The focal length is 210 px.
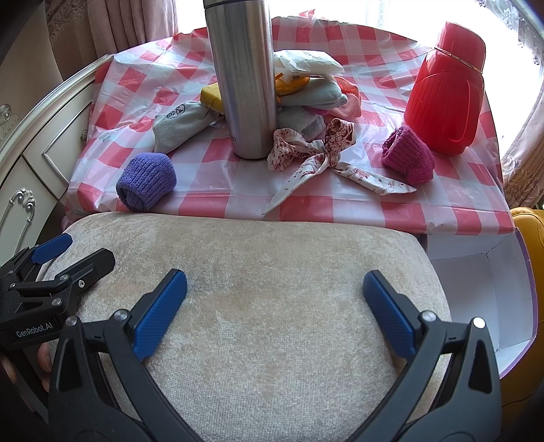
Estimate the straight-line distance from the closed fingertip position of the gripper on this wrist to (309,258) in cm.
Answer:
2.6

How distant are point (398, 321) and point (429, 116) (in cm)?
31.4

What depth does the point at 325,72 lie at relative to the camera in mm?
216

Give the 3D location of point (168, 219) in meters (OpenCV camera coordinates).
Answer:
(-0.103, 0.008, 0.184)

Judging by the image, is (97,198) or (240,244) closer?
(240,244)

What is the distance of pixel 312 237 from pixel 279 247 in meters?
0.029

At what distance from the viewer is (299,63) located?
201 mm

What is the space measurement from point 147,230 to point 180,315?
99 millimetres

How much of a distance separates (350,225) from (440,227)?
0.405 feet

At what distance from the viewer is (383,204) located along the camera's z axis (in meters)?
0.208

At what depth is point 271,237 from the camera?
0.163 meters

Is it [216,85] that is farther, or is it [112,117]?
[112,117]

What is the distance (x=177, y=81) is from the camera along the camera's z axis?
0.423m

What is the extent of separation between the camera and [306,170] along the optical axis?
0.650 ft

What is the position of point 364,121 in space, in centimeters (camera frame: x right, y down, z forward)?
(15.3, -15.4, 30.9)

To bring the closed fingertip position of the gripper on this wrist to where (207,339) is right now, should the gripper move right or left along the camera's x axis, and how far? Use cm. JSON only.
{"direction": "left", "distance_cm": 3.6}

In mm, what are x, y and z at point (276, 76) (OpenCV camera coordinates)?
(2, -162, 214)

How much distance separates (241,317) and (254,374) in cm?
3.5

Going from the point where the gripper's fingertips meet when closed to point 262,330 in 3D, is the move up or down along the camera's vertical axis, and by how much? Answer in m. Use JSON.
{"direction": "down", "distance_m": 0.025}

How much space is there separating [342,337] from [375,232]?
105 mm

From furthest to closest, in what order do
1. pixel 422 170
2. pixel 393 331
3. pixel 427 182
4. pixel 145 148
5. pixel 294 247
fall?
pixel 145 148 → pixel 427 182 → pixel 422 170 → pixel 294 247 → pixel 393 331

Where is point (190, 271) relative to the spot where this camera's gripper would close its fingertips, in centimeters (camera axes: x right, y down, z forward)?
(-5.9, 0.4, 0.2)

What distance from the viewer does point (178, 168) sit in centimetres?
26.1

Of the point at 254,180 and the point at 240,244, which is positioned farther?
the point at 254,180

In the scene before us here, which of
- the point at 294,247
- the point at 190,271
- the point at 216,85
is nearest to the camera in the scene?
the point at 190,271

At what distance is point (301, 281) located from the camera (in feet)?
0.412

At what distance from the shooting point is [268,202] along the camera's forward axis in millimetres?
217
